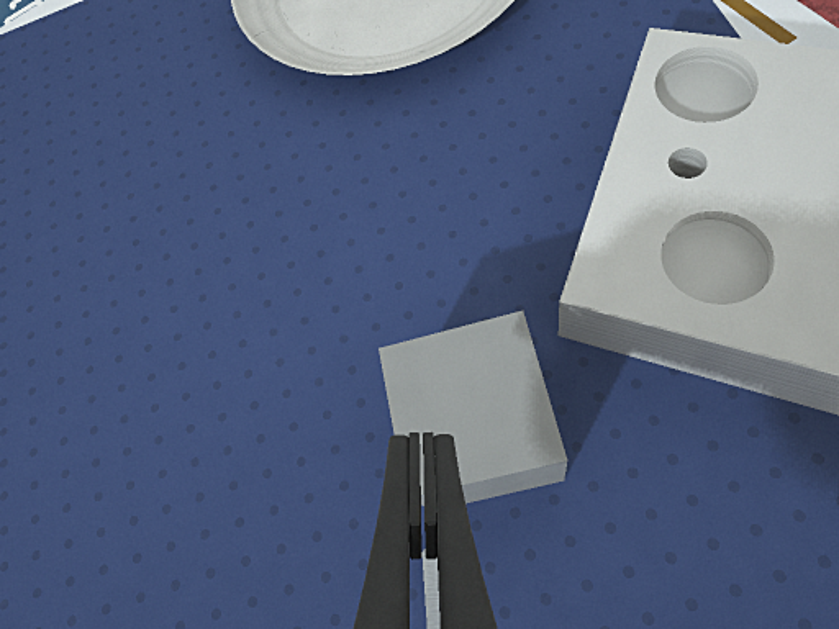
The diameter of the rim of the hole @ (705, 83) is 3.2 centimetres.
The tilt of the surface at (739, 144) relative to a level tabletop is 0 degrees.
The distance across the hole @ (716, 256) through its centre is 3.1 centimetres.
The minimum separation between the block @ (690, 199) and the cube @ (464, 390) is 1.3 centimetres.
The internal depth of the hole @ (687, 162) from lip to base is 1.4 centimetres.
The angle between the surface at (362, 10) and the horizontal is 0 degrees.
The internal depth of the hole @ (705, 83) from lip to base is 0.8 centimetres.
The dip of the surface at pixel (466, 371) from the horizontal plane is 0 degrees.
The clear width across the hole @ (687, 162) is 1.2 centimetres.
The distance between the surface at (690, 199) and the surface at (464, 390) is 9.5 centimetres.
